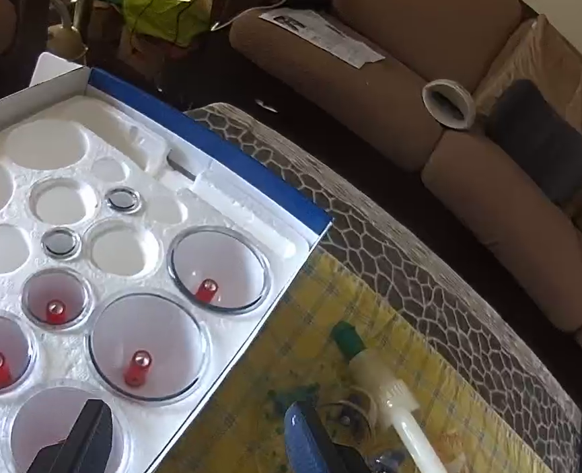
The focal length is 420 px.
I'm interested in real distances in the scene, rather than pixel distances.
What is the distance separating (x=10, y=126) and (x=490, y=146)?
121.8cm

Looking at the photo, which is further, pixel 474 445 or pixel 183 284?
pixel 474 445

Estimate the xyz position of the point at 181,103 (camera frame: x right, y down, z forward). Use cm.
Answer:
(-33.3, -43.8, 126.0)

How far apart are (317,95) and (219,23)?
37.9cm

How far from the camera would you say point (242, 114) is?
599mm

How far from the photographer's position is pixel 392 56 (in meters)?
1.343

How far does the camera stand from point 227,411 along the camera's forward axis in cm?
29.4

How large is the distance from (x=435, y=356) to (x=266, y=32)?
0.887 m

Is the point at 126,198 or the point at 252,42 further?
the point at 252,42

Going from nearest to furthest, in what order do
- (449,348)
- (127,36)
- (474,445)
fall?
(474,445) → (449,348) → (127,36)

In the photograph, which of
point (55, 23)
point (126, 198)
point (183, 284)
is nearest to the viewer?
point (183, 284)

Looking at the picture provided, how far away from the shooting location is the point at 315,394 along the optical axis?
0.334 meters

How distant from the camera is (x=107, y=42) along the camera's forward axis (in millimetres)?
1332

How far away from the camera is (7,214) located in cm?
22.9

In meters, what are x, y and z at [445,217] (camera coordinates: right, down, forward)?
(0.399, -0.058, 1.018)

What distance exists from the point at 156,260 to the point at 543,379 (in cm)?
62.5

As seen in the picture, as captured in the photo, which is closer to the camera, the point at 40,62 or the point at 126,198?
the point at 126,198

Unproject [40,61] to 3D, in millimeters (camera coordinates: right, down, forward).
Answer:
(-253, -202, 360)

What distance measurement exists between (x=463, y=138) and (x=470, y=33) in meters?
0.546

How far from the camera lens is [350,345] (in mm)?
380

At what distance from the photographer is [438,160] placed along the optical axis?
39.16 inches

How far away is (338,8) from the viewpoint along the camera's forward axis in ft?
4.534

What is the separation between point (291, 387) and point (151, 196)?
19.3 centimetres
